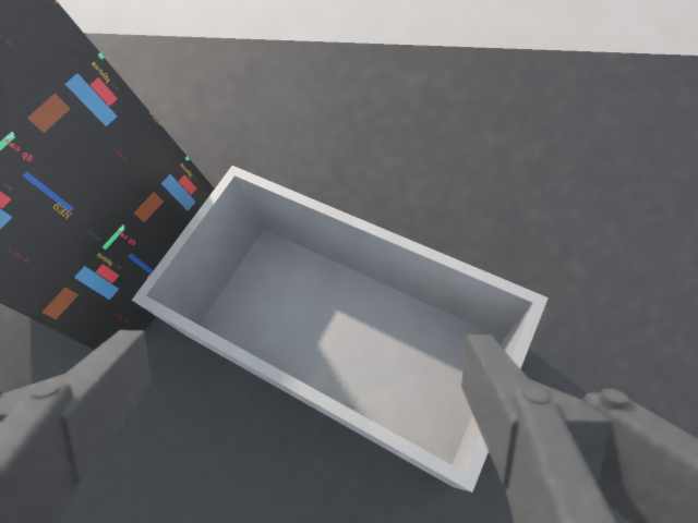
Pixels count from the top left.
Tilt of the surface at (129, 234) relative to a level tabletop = 74 degrees
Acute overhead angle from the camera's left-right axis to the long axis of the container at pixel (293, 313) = 28 degrees
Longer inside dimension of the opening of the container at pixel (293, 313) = 191 mm
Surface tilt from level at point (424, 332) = 0 degrees
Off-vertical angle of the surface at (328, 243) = 0 degrees
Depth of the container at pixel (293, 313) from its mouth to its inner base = 70 mm
